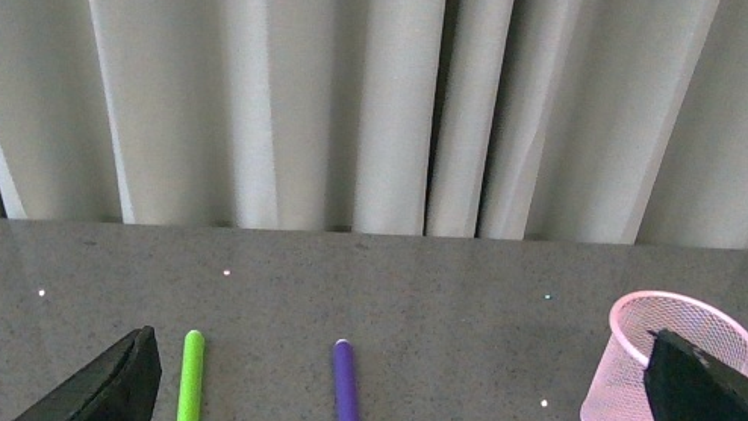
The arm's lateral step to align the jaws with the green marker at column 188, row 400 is 0.120 metres to the left.
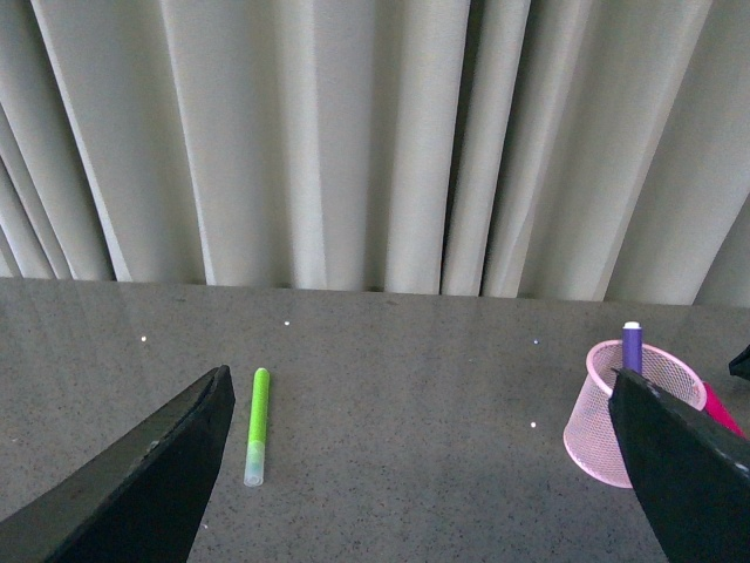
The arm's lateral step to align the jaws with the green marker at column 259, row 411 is 0.119 metres to the left.
